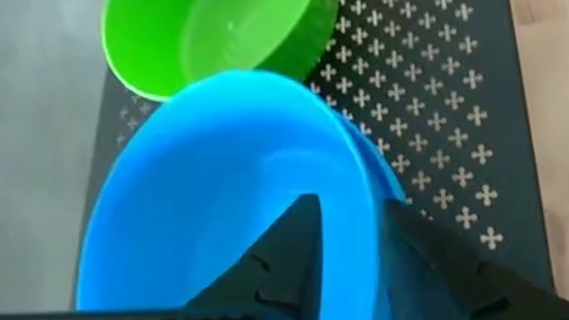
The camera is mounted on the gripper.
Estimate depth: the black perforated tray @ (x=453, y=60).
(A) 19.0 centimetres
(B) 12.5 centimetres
A
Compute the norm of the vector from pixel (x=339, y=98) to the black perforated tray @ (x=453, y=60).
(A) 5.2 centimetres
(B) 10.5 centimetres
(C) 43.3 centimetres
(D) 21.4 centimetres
A
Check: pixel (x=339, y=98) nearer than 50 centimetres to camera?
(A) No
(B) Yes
B
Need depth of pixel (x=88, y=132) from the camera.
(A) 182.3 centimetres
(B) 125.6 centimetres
A
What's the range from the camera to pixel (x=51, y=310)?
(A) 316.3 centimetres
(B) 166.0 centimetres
B
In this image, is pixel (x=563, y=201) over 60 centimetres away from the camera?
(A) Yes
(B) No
B
